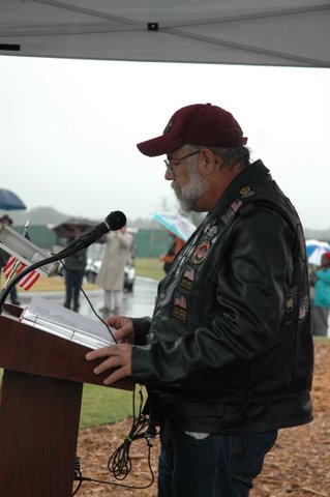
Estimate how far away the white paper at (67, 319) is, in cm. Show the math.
Edges: (24, 308), (114, 343)
True span across the view ≈ 33.7 cm
Span in the image = sqrt((114 - 24)^2 + (343 - 308)^2) = 97 px
Focal length ≈ 670 px
Depth = focal length * true span / span in the image = 670 * 33.7 / 97 = 232.8 cm
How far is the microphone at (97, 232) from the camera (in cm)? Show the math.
Edges: (60, 257), (124, 214)
True span across the view ≈ 27.8 cm
Span in the image = sqrt((124 - 60)^2 + (257 - 214)^2) = 77 px
Depth = focal length * true span / span in the image = 670 * 27.8 / 77 = 241.9 cm
